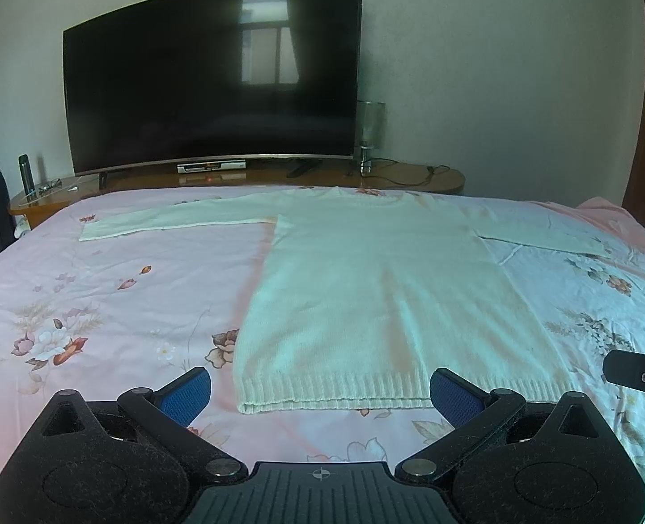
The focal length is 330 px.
I need to know if the bed seen at (97, 294) is closer than 20cm to the camera. (Y/N)
Answer:
N.
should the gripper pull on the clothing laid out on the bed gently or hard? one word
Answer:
gently
How far into the scene is the pale knit sweater seen at (379, 294), counting from the camera?
Answer:
Approximately 40.4cm.
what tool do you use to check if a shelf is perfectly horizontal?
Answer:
a spirit level
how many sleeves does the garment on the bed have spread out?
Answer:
it has two sleeves spread out.
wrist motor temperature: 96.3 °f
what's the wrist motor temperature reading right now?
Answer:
96.3 °f
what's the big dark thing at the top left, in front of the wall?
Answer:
a curved tv
